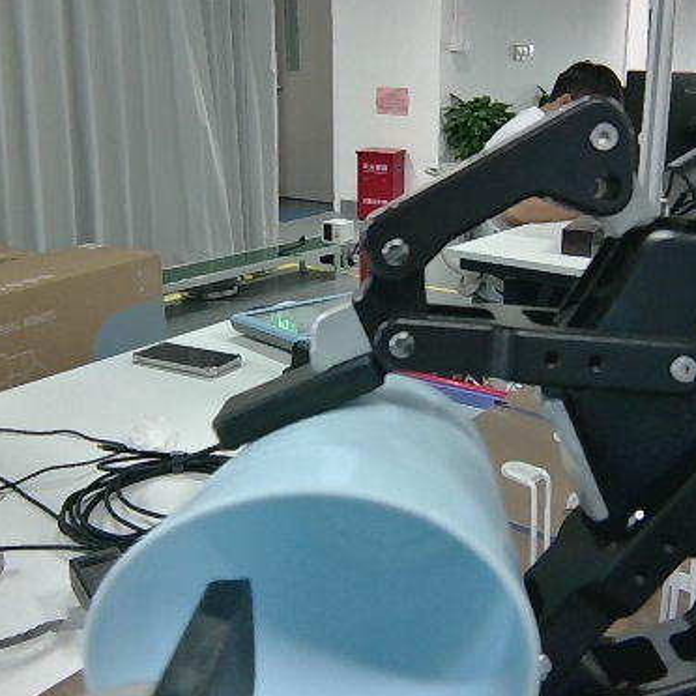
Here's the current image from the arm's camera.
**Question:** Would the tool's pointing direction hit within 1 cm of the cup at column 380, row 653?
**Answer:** No.

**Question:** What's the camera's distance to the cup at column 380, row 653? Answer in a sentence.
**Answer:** The cup at column 380, row 653 has a depth from the camera of 17.4 cm.

